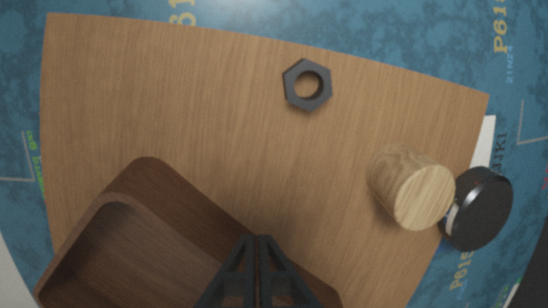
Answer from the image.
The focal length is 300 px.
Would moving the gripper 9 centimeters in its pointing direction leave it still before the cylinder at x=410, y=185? No
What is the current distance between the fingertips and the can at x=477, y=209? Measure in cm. 23.1 centimeters
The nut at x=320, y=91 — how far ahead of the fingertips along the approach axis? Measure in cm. 11.6 centimeters
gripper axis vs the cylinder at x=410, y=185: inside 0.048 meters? No
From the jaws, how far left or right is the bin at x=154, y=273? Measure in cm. Left 9.8 centimeters
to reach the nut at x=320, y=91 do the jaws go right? Yes
